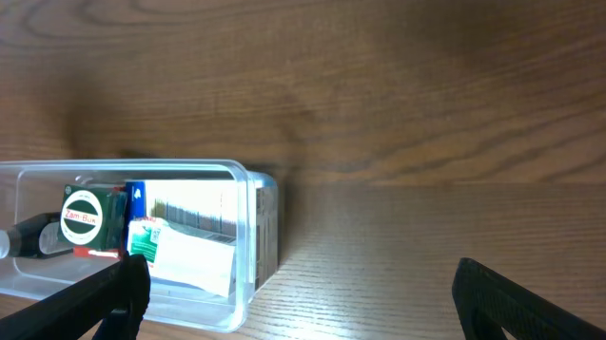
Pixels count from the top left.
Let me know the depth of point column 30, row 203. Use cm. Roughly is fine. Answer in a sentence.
I'd say 35 cm.
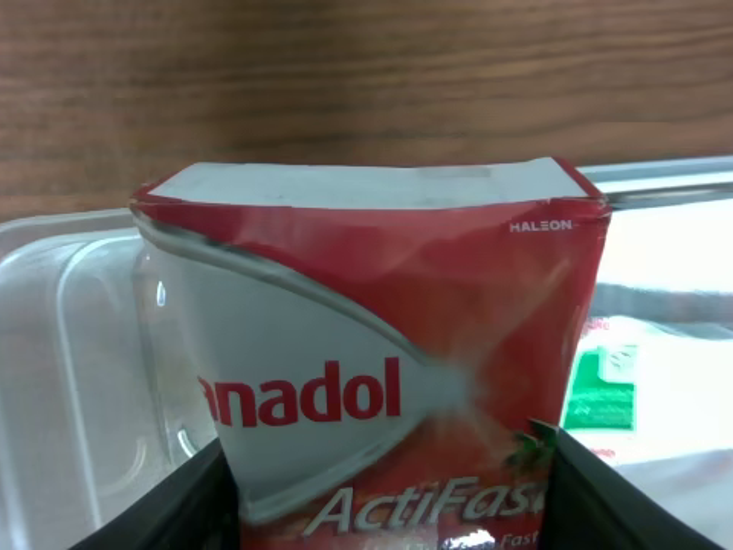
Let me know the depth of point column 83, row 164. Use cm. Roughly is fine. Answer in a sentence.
I'd say 20 cm.
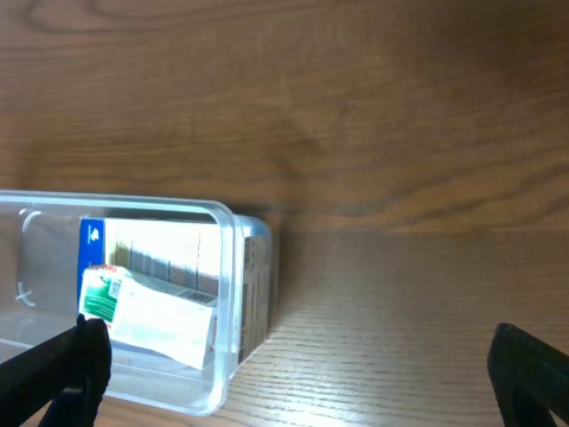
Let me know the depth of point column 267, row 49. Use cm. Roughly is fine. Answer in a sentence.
I'd say 33 cm.
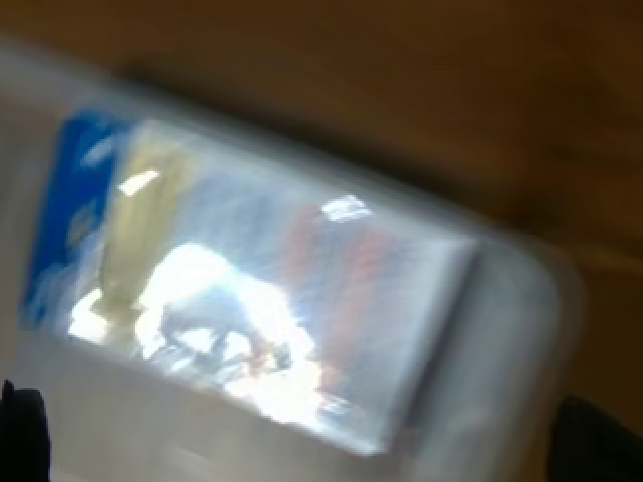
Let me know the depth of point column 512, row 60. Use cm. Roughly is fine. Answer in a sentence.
I'd say 27 cm.
